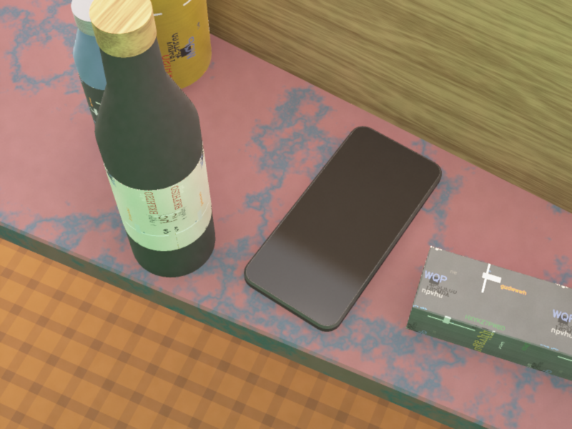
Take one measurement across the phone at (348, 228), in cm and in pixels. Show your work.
Physical size ≈ 7.7 cm
Opposite edges: (301, 195), (387, 255)
Size in the image = √((387 − 301)² + (255 − 195)²) = 105 px
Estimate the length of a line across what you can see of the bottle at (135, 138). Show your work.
Physical size ≈ 5.8 cm
Opposite edges: (97, 144), (200, 129)
Size in the image = √((200 − 97)² + (144 − 129)²) = 104 px
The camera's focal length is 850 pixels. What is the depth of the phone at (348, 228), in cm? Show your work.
Depth = focal length × physical size ÷ size in the image = 850 × 7.7 ÷ 105 = 62.3 cm
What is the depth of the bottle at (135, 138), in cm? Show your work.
Depth = focal length × physical size ÷ size in the image = 850 × 5.8 ÷ 104 = 47.4 cm
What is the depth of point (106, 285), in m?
1.335
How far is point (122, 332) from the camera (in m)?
1.295
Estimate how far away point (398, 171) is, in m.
0.628
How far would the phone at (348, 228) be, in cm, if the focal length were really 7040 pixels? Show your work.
Depth = focal length × physical size ÷ size in the image = 7040 × 7.7 ÷ 105 = 516.3 cm
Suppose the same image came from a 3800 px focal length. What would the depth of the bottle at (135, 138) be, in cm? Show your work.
Depth = focal length × physical size ÷ size in the image = 3800 × 5.8 ÷ 104 = 211.9 cm
